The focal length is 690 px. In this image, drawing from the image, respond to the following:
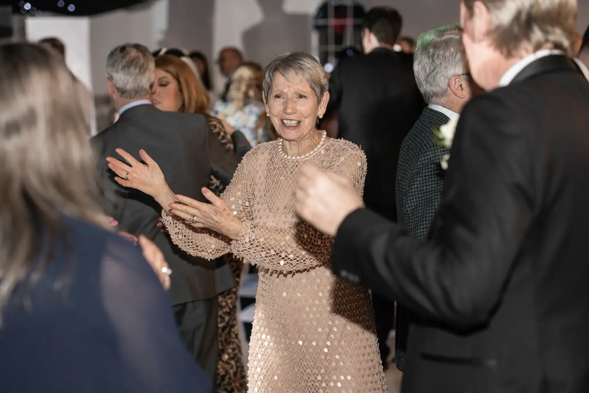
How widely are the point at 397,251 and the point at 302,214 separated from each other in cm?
21

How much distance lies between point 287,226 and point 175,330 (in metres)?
1.22

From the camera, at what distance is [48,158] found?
3.53 feet

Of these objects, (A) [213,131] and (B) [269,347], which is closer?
(B) [269,347]

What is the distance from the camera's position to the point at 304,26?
9117mm

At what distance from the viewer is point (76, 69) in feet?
29.5

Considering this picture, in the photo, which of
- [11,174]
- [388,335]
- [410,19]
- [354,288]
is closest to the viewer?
[11,174]

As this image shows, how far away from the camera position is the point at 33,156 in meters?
1.07

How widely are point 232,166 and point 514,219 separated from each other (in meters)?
2.16

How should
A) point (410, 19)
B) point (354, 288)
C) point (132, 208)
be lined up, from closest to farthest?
point (354, 288)
point (132, 208)
point (410, 19)

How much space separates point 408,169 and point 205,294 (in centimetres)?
131

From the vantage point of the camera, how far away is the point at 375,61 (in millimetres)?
4301

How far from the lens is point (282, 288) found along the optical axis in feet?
7.88

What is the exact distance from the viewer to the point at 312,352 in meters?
2.35

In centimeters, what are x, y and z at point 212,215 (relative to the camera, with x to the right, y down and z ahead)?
(-26, 6, 216)

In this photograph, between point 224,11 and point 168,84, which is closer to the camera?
point 168,84

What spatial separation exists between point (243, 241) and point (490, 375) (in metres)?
1.07

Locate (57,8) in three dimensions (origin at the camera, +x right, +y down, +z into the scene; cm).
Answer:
(-292, -231, 848)

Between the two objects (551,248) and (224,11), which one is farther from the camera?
(224,11)

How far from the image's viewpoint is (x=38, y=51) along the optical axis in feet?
3.66

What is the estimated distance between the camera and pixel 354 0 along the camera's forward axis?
8.99 meters

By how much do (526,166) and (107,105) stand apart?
27.9ft

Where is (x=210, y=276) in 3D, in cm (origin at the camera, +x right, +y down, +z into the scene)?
(-39, 37, 319)
